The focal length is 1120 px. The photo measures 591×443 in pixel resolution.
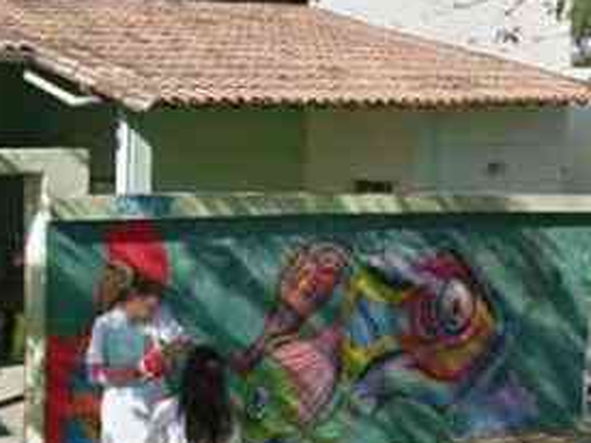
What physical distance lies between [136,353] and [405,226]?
3457 millimetres

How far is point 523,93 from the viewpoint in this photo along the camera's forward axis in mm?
14799

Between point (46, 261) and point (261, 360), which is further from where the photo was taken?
point (261, 360)

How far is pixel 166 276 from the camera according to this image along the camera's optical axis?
770cm

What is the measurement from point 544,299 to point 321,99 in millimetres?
3431

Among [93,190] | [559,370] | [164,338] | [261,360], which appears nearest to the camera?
[164,338]

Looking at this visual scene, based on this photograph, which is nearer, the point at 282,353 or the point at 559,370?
the point at 282,353

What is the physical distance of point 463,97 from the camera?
14.1 metres

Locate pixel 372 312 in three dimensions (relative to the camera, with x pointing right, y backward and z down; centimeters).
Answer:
(59, -913, 73)

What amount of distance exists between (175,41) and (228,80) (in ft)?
5.38

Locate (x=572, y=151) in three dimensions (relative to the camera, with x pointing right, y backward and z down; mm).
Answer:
(3822, -16901, -972)

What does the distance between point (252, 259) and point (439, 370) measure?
229 cm

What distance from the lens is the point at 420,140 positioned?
49.3 feet

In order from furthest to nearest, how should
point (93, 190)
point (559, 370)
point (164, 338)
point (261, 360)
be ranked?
1. point (93, 190)
2. point (559, 370)
3. point (261, 360)
4. point (164, 338)

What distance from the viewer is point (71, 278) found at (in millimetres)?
7110

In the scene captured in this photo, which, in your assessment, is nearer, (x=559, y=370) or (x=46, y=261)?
(x=46, y=261)

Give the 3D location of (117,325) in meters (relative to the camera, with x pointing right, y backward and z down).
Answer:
(-1.03, -6.43, 0.61)

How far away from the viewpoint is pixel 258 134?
1500 centimetres

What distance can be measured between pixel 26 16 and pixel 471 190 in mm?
6238

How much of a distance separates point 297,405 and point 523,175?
7.84 meters

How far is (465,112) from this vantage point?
592 inches

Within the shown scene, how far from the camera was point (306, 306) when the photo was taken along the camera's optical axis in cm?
864

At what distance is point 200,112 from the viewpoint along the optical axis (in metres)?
14.0
